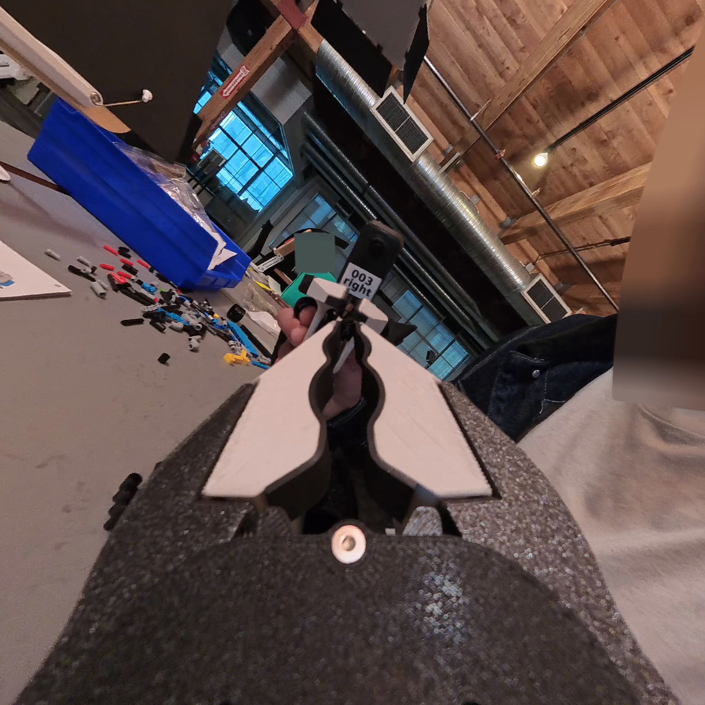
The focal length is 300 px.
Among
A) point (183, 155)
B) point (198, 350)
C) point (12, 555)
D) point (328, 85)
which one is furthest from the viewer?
point (328, 85)

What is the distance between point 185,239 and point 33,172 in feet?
0.652

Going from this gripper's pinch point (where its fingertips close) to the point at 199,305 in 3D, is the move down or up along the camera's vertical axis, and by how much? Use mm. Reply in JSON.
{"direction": "up", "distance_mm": 61}

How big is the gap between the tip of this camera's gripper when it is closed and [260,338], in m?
0.516

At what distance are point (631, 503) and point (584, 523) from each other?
0.121ft

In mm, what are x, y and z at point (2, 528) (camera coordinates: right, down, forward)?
(-140, 70, 118)

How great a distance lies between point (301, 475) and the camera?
6.7cm

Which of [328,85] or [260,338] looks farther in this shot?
[328,85]

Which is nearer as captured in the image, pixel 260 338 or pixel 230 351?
pixel 230 351

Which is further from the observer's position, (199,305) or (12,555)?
(199,305)

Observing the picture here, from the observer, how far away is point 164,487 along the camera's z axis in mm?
64

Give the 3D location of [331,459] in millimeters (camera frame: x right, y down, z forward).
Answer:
(-26, 133, 366)

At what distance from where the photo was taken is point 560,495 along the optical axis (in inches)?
10.15

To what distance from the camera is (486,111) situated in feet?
8.817

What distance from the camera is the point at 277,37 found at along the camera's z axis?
345.2cm

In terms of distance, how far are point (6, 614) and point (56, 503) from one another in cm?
4.4

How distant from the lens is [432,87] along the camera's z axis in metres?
3.411

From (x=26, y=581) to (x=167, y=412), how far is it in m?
0.137

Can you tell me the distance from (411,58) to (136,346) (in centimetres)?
79.5

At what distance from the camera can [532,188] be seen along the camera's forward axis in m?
3.439

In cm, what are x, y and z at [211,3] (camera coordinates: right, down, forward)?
(-19.7, -48.7, 41.2)

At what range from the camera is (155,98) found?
38.9 cm

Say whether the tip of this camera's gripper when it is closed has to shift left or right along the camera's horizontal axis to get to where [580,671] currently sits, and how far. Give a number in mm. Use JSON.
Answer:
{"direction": "right", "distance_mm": 30}

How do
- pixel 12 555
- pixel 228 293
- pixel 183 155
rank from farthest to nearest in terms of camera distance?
pixel 183 155 > pixel 228 293 > pixel 12 555

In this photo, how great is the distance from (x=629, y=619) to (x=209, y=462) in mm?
278

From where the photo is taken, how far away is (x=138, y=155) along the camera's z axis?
506 millimetres

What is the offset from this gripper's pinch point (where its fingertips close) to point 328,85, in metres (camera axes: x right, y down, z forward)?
(-0.265, -2.965, 3.151)
